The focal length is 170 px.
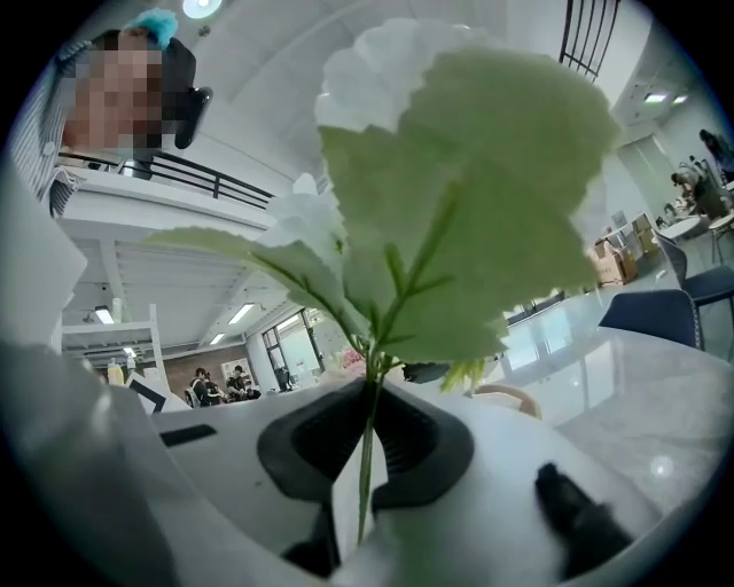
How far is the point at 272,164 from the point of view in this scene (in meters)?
3.312

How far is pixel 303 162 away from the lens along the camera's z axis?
3956 millimetres

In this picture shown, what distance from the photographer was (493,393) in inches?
11.46

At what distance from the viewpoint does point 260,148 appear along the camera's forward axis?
3081mm

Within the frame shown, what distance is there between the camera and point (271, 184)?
3094 millimetres

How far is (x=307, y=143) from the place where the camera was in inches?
147.07

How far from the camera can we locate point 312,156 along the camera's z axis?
411.2cm

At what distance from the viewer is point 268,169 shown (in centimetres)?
321.3

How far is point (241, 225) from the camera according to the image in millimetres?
1875
